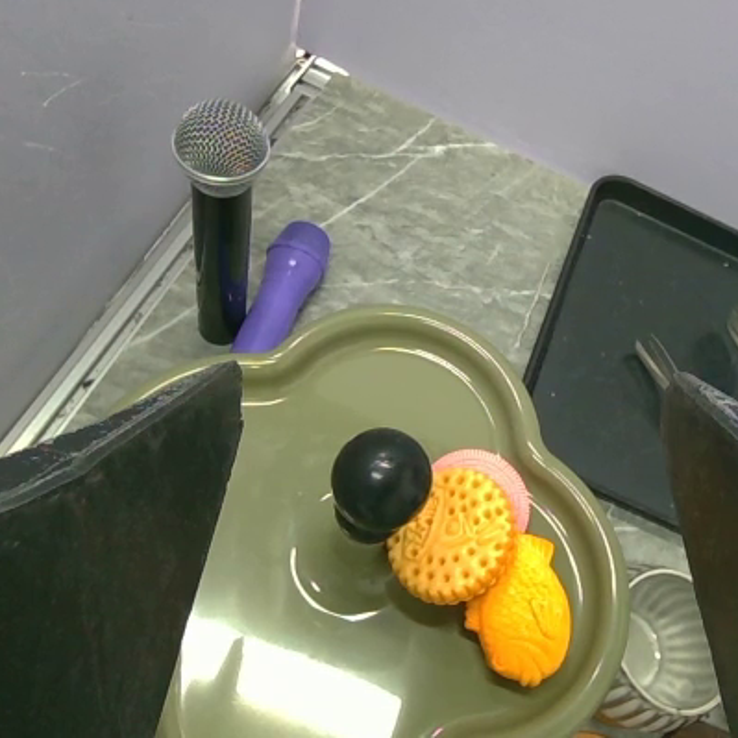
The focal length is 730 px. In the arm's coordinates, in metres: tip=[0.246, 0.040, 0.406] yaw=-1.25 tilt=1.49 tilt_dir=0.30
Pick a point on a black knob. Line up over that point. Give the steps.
Black knob: pixel (380, 468)
Where the gripper would land: (386, 493)
Offset right in the picture ~ -0.003 m
Offset up in the picture ~ 0.005 m
Picture right, in the arm's axes = (cos(yaw), sin(yaw)) = (cos(-1.25), sin(-1.25)) = (0.315, -0.949)
Picture up, in the arm's axes = (-sin(yaw), cos(yaw)) = (0.949, 0.315)
Move = offset right * picture right + offset up * picture up = -0.003 * (0.315, -0.949) + 0.005 * (0.949, 0.315) = (0.004, 0.004) m
New position = tip + move = (0.246, 0.040) + (0.004, 0.004) = (0.250, 0.044) m
Distance to move = sqrt(0.004**2 + 0.004**2) = 0.006 m
Lined up before moving (within 0.02 m)? 0.006 < 0.02, so yes
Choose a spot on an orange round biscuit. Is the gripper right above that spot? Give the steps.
Orange round biscuit: pixel (450, 553)
Where the gripper would land: (386, 493)
Offset right in the picture ~ 0.031 m
Offset up in the picture ~ -0.001 m
Picture right, in the arm's axes = (cos(yaw), sin(yaw)) = (cos(-1.25), sin(-1.25)) = (0.315, -0.949)
Picture up, in the arm's axes = (-sin(yaw), cos(yaw)) = (0.949, 0.315)
Move = offset right * picture right + offset up * picture up = 0.031 * (0.315, -0.949) + (-0.001) * (0.949, 0.315) = (0.009, -0.030) m
New position = tip + move = (0.246, 0.040) + (0.009, -0.030) = (0.255, 0.010) m
Distance to move = sqrt(0.009**2 + (-0.030)**2) = 0.031 m
Lined up (within 0.02 m)? 0.031 >= 0.02, so no
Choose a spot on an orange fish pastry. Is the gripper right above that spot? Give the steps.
Orange fish pastry: pixel (520, 618)
Where the gripper would land: (386, 493)
Offset right in the picture ~ 0.059 m
Offset up in the picture ~ -0.019 m
Picture right, in the arm's axes = (cos(yaw), sin(yaw)) = (cos(-1.25), sin(-1.25)) = (0.315, -0.949)
Picture up, in the arm's axes = (-sin(yaw), cos(yaw)) = (0.949, 0.315)
Move = offset right * picture right + offset up * picture up = 0.059 * (0.315, -0.949) + (-0.019) * (0.949, 0.315) = (0.001, -0.062) m
New position = tip + move = (0.246, 0.040) + (0.001, -0.062) = (0.247, -0.022) m
Distance to move = sqrt(0.001**2 + (-0.062)**2) = 0.062 m
Lined up (within 0.02 m)? 0.062 >= 0.02, so no
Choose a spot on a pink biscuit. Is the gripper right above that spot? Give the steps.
Pink biscuit: pixel (470, 459)
Where the gripper would land: (386, 493)
Offset right in the picture ~ 0.043 m
Offset up in the picture ~ 0.041 m
Picture right, in the arm's axes = (cos(yaw), sin(yaw)) = (cos(-1.25), sin(-1.25)) = (0.315, -0.949)
Picture up, in the arm's axes = (-sin(yaw), cos(yaw)) = (0.949, 0.315)
Move = offset right * picture right + offset up * picture up = 0.043 * (0.315, -0.949) + 0.041 * (0.949, 0.315) = (0.052, -0.028) m
New position = tip + move = (0.246, 0.040) + (0.052, -0.028) = (0.298, 0.012) m
Distance to move = sqrt(0.052**2 + (-0.028)**2) = 0.059 m
Lined up (within 0.02 m)? 0.059 >= 0.02, so no
